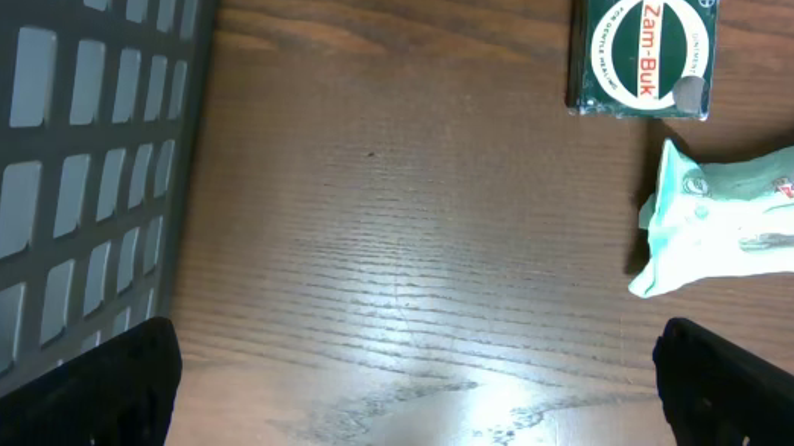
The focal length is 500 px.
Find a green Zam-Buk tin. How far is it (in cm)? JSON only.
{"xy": [644, 34], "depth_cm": 23.1}
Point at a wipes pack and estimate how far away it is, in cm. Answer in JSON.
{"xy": [782, 212], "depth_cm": 22.4}
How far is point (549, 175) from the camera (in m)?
0.267
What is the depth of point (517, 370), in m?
0.279
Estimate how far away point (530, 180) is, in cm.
26.7
